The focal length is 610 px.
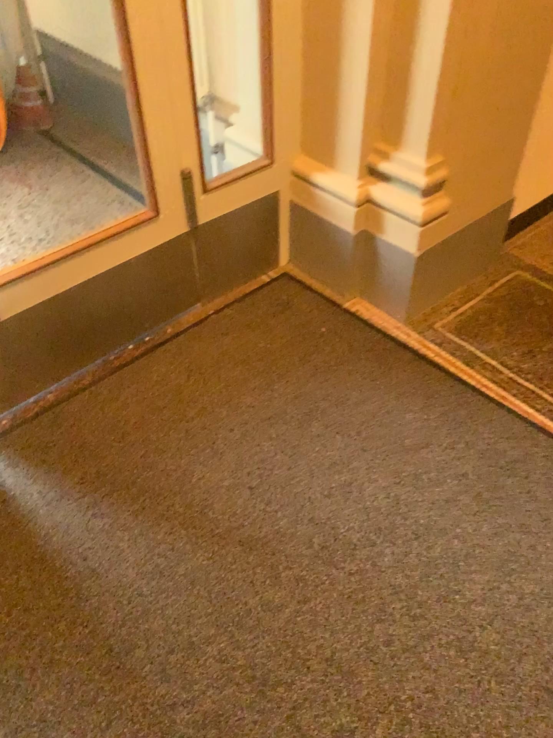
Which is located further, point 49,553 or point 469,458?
point 469,458

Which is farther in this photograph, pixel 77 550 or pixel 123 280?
pixel 123 280

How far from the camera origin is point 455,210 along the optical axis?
202cm

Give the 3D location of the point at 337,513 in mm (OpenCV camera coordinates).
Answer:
(160, 393, 1585)

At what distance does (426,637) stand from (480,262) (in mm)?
1502

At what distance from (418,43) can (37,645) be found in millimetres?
1754

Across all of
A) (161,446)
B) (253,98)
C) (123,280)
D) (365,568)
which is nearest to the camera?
(365,568)

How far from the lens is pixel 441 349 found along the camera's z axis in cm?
204

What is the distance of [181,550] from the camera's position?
1.51 metres

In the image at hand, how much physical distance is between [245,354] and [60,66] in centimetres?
226

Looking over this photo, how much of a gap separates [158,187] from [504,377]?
1.22 metres

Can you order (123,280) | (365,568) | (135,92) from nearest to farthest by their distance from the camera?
(365,568), (135,92), (123,280)

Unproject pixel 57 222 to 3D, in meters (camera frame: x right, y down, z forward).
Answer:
(-0.95, -0.61, 2.67)

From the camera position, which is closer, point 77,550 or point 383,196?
point 77,550

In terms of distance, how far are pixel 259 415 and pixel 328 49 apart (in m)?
1.10

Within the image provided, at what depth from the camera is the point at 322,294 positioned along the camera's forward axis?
2273 millimetres

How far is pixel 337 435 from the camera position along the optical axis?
1777 mm

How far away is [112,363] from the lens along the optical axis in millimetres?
2004

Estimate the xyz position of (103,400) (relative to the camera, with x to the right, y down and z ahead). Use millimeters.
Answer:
(-531, 122, 1893)

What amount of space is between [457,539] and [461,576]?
0.33 ft

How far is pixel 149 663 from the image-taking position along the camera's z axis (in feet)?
4.32

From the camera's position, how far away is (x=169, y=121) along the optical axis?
1732 mm

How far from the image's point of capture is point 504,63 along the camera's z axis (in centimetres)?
176
